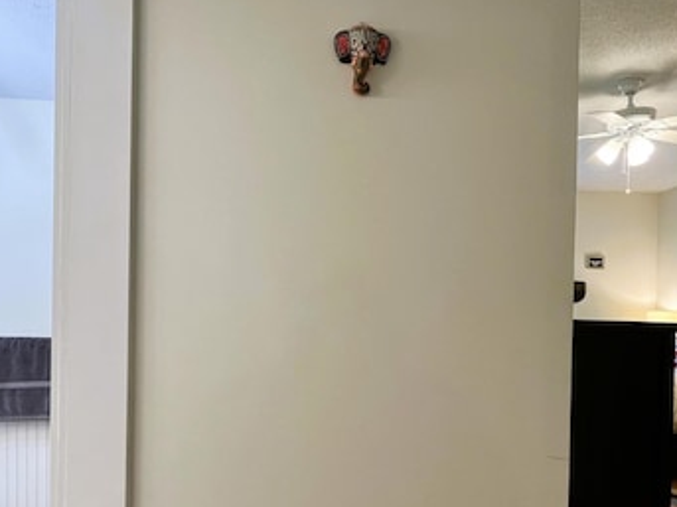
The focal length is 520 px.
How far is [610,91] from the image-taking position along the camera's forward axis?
3.18 metres

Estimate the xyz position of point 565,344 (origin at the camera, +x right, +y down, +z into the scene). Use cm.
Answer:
(58, 24, 129)

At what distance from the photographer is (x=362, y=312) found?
1.30 m

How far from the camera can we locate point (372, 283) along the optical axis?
1.31 meters

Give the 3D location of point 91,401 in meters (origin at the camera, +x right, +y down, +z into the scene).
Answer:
(-0.59, 0.36, 1.23)

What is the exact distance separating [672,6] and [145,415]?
2.56 m

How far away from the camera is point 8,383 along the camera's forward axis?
84.6 inches

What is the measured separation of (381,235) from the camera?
1329 millimetres

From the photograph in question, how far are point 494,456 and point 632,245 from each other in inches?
212

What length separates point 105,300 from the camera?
127 cm

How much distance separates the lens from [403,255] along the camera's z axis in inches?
52.1

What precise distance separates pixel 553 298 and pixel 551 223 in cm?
19

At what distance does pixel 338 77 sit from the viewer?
1374 millimetres

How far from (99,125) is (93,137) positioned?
1.3 inches

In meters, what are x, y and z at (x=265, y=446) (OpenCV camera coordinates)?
(-0.18, 0.49, 1.26)

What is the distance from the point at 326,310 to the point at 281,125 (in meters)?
0.48

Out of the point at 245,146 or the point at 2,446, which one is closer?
the point at 245,146

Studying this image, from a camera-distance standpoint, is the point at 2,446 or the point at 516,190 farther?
the point at 2,446

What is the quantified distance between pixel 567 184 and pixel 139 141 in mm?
1077

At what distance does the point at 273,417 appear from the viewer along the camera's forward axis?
1267mm
